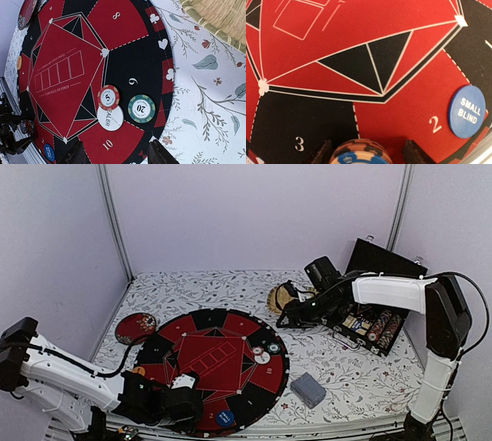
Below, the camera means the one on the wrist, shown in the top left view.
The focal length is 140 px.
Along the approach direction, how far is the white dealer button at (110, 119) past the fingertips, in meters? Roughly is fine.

0.10 m

